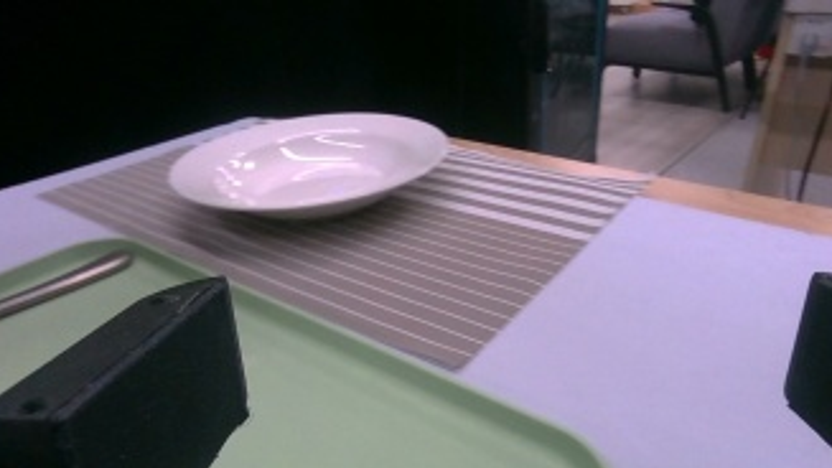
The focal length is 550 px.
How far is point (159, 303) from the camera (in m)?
0.077
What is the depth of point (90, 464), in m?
0.056
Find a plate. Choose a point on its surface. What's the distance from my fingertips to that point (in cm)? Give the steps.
Where the fingertips would meet: at (518, 347), depth ≈ 11.2 cm
Plate: at (309, 158), depth ≈ 49.0 cm
Forward = object depth - fingertip depth = 49.0 - 11.2 = 37.8 cm
Right of the fingertips ≈ -15.5 cm
Down from the fingertips ≈ -14.0 cm
Distance = sqrt(forward^2 + right^2 + down^2) = sqrt(37.8^2 + (-15.5)^2 + (-14.0)^2) = 43.2 cm
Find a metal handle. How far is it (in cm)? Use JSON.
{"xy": [36, 296], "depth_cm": 32.3}
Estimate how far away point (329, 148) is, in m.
0.493
